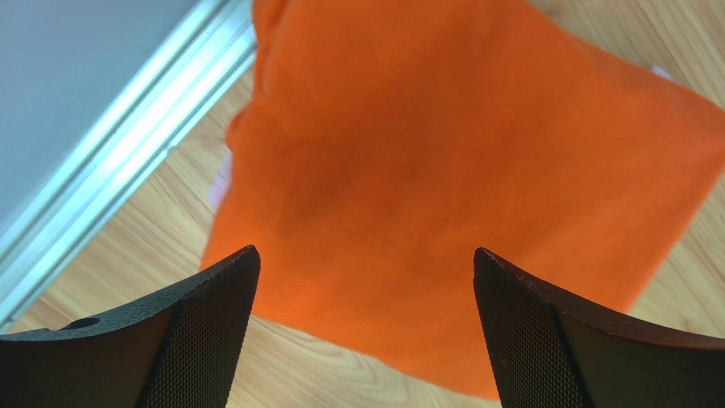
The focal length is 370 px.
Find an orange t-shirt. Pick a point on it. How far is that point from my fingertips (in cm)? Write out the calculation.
Where the fingertips would meet: at (365, 254), depth ≈ 14.9 cm
Orange t-shirt: at (442, 170), depth ≈ 21.3 cm
Forward = object depth - fingertip depth = 21.3 - 14.9 = 6.4 cm
Right of the fingertips ≈ 4.4 cm
Down from the fingertips ≈ -4.0 cm
Distance = sqrt(forward^2 + right^2 + down^2) = sqrt(6.4^2 + 4.4^2 + (-4.0)^2) = 8.7 cm
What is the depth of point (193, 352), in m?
0.09
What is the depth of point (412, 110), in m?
0.20
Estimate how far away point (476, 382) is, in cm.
26.3
